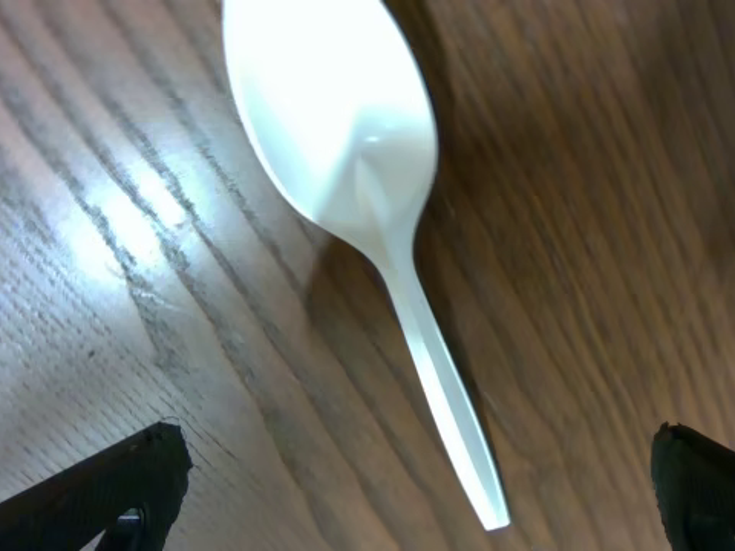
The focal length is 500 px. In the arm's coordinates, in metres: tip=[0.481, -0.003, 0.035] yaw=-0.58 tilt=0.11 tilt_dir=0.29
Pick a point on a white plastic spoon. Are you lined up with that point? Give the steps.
White plastic spoon: at (329, 94)
Going straight down, the gripper lands at: (399, 341)
Offset right in the picture: about -0.016 m
Offset up in the picture: about 0.064 m
Picture right, in the arm's axes = (cos(yaw), sin(yaw)) = (cos(-0.58), sin(-0.58)) = (0.836, -0.548)
Picture up, in the arm's axes = (-sin(yaw), cos(yaw)) = (0.548, 0.836)
Move = offset right * picture right + offset up * picture up = -0.016 * (0.836, -0.548) + 0.064 * (0.548, 0.836) = (0.022, 0.062) m
Target = tip + move = (0.481, -0.003) + (0.022, 0.062) = (0.503, 0.059) m
Distance to move = sqrt(0.022^2 + 0.062^2) = 0.066 m
Lined up (within 0.02 m)? 0.066 >= 0.02, so no
